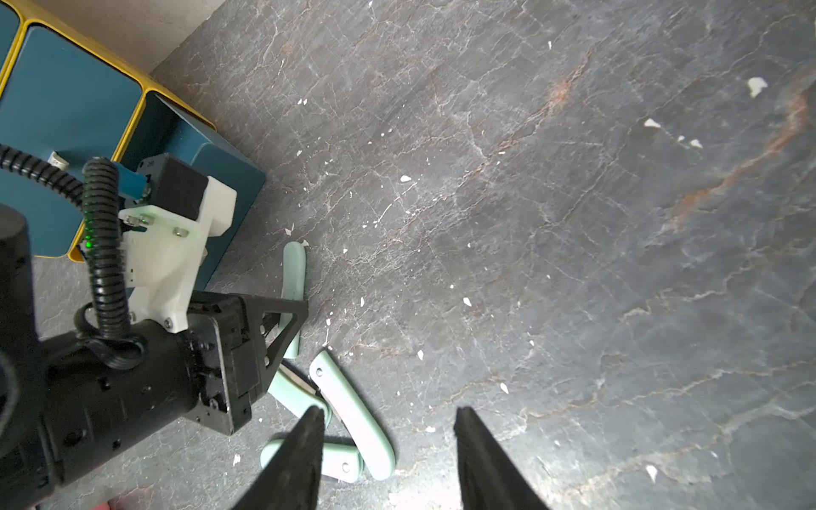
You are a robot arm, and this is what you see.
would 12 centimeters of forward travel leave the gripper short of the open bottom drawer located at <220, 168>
yes
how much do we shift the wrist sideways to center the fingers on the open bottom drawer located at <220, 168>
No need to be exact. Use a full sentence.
The TCP must translate sideways to align with the open bottom drawer located at <220, 168>, by 16 centimeters to the left.
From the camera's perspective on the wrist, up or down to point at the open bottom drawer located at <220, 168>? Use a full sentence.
In the camera picture, the jaws need to travel toward the open bottom drawer located at <220, 168> by going up.
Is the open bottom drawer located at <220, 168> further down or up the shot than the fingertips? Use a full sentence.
The open bottom drawer located at <220, 168> is further up in the shot.
